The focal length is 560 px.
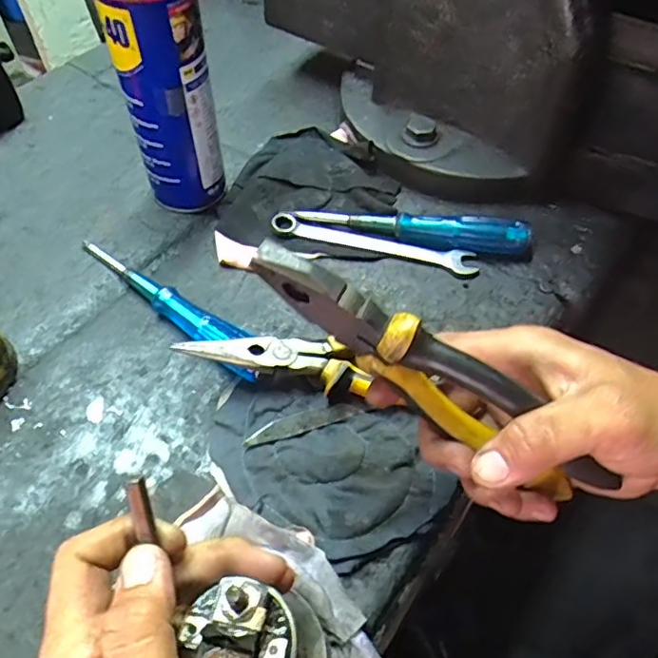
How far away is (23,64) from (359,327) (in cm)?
109.1

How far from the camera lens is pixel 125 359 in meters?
0.403

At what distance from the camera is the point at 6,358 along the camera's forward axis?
0.379 m

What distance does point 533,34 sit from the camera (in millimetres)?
396

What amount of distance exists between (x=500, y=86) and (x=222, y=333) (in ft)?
0.956

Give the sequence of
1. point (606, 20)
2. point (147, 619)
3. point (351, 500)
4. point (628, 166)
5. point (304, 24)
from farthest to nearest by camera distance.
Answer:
1. point (304, 24)
2. point (628, 166)
3. point (606, 20)
4. point (351, 500)
5. point (147, 619)

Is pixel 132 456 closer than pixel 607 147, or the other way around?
pixel 132 456

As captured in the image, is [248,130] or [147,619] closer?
[147,619]

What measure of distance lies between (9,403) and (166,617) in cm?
23.8

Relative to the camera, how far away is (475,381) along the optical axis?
0.253 meters

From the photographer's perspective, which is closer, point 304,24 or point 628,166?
point 628,166

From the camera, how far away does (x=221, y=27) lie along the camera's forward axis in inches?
28.02

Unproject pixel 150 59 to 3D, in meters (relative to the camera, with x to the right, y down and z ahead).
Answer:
(-0.118, -0.179, 0.373)

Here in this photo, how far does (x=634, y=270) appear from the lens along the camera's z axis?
52.1 centimetres

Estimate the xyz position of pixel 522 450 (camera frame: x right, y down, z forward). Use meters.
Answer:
(0.082, 0.051, 0.237)

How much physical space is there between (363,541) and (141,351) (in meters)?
0.206

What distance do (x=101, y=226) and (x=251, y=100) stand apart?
0.230 metres

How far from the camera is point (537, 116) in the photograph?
44.9 cm

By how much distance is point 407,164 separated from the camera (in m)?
0.484

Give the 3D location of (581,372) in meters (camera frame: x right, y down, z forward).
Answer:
(0.115, 0.020, 0.256)

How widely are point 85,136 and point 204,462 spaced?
0.366 meters

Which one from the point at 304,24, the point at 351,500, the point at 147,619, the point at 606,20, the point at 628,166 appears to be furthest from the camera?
the point at 304,24

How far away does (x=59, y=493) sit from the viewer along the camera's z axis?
347 mm
